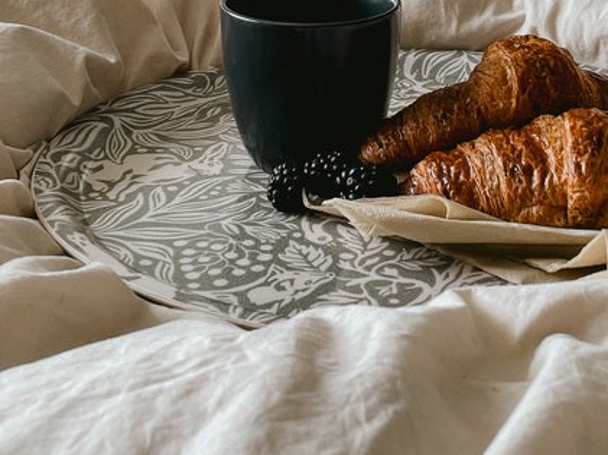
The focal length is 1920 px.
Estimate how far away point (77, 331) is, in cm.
82.6
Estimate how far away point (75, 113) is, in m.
1.064
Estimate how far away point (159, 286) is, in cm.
85.6
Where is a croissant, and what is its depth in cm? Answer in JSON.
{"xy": [496, 100], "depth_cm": 96.7}
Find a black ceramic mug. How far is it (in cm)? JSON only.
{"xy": [308, 64], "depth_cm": 95.5}
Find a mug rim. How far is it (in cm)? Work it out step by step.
Position in the image: (312, 23)
Endpoints: (220, 2), (400, 2)
Span in pixels = 400 - 220 = 180 px
True span ~ 9.4 cm
Distance from the camera = focal length * true span / span in pixels = 1920 * 9.4 / 180 = 100.3 cm
